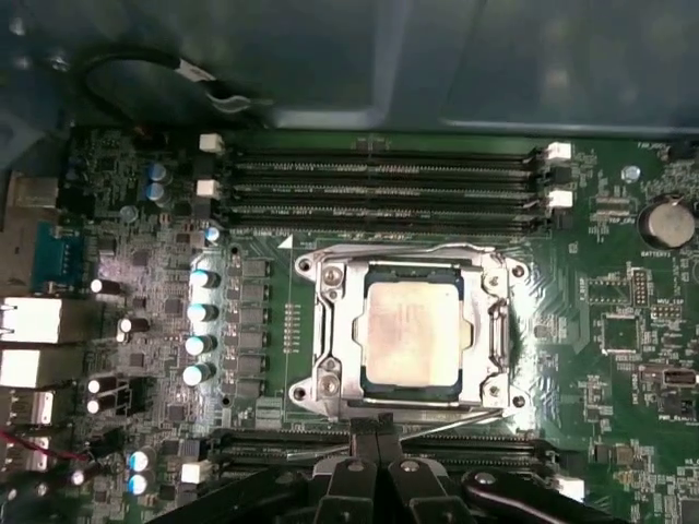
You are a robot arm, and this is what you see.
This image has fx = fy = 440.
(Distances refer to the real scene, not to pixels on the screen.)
### How far does the spot at x=344, y=234 sit from the spot at x=524, y=496? Tell me briefly.
It comes to 12.3 cm.

### I want to know how far the cpu cover located at x=327, y=328 is from the spot at x=277, y=509. Tell me briefly.
Looks like 9.3 cm.

### How much farther off is the spot at x=459, y=49 than the spot at x=277, y=509? Tell me briefly.
4.3 cm behind.

### What's the distance between the spot at x=173, y=287 and the spot at x=459, y=49? Tell me briefly.
~14.9 cm

